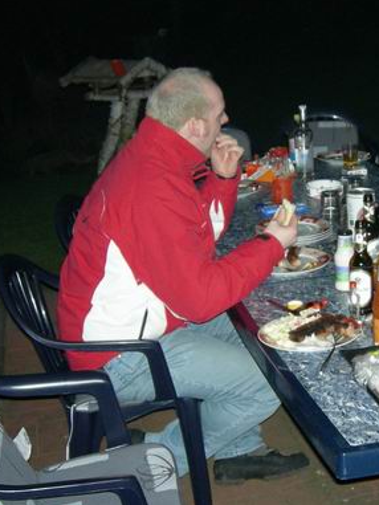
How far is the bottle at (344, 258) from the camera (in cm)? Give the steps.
Edges: (346, 232), (339, 291)
Real size ~ 15.8 cm
Size in pixels = sqrt((346 - 339)**2 + (291 - 232)**2) = 59 px
Focal length ~ 880 px
Distance from the camera = focal length * real size / size in pixels = 880 * 15.8 / 59 = 235.7 cm
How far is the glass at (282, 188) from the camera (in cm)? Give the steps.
Edges: (280, 175), (280, 203)
Real size ~ 10.5 cm
Size in pixels = 203 - 175 = 28 px
Distance from the camera = focal length * real size / size in pixels = 880 * 10.5 / 28 = 330.0 cm
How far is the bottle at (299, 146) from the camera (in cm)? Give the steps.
Edges: (299, 104), (303, 180)
Real size ~ 30.8 cm
Size in pixels = sqrt((303 - 299)**2 + (180 - 104)**2) = 76 px
Distance from the camera = focal length * real size / size in pixels = 880 * 30.8 / 76 = 356.6 cm
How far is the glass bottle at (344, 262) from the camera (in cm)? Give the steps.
Edges: (346, 233), (339, 291)
Real size ~ 15.7 cm
Size in pixels = sqrt((346 - 339)**2 + (291 - 233)**2) = 58 px
Distance from the camera = focal length * real size / size in pixels = 880 * 15.7 / 58 = 238.2 cm
